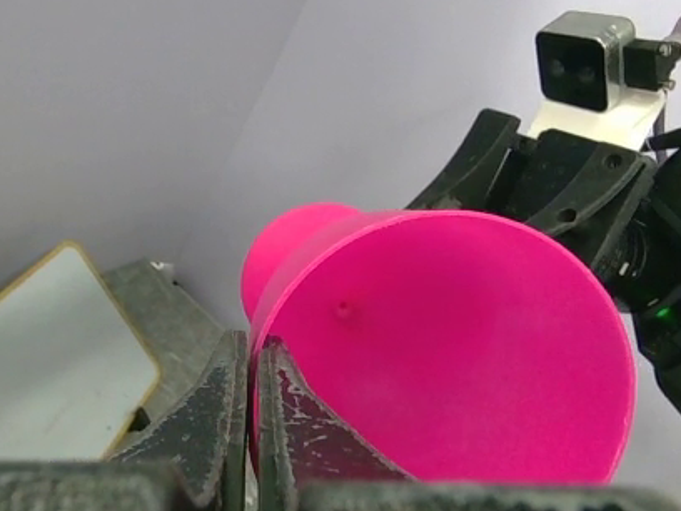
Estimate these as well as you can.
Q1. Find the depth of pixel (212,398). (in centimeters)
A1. 10.1

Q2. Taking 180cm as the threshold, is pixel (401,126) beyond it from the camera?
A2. No.

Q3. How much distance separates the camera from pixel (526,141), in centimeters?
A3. 36.0

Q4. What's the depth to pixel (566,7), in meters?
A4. 0.726

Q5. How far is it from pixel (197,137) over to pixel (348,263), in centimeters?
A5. 72.0

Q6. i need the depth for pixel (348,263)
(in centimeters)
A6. 19.3

